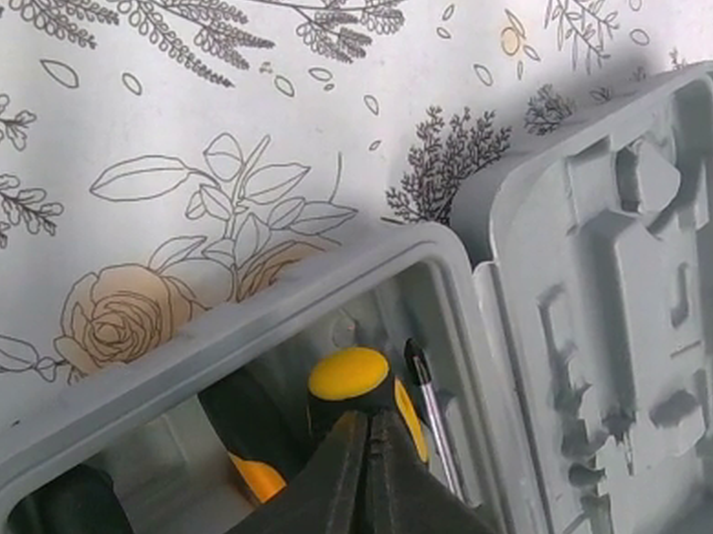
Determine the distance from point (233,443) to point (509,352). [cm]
8.6 cm
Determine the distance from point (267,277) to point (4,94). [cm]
6.4 cm
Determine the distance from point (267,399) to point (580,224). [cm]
12.5 cm
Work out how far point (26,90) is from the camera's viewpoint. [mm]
132 mm
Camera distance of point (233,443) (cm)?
15.0 cm
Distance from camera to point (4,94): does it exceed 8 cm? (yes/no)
yes
